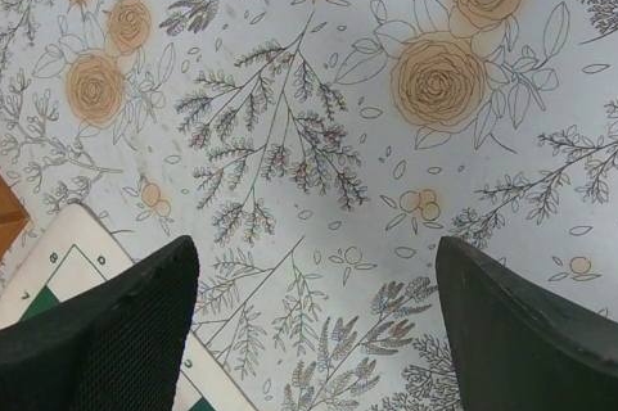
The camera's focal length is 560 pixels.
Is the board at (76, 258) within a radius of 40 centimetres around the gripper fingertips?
yes
